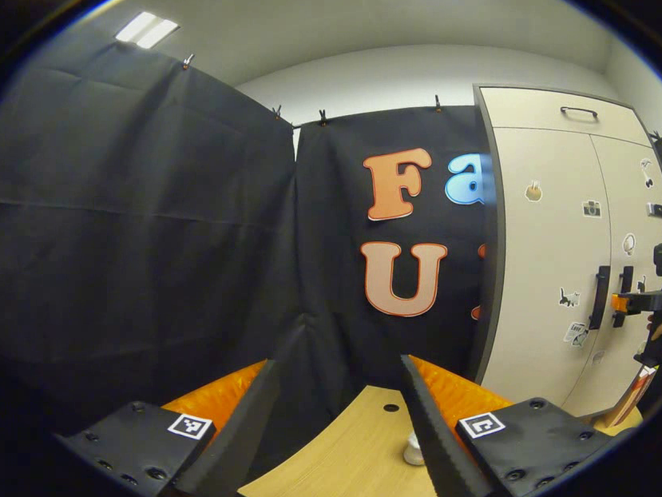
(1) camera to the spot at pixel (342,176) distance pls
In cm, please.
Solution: 111.2 cm
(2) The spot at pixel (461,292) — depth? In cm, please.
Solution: 86.4 cm
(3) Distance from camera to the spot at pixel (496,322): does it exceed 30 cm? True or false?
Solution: true
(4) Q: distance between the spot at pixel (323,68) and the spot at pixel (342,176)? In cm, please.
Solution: 211.3 cm
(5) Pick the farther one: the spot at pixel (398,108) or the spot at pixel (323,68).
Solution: the spot at pixel (323,68)
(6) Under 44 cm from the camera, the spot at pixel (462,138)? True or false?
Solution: false
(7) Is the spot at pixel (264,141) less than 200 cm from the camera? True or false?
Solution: true
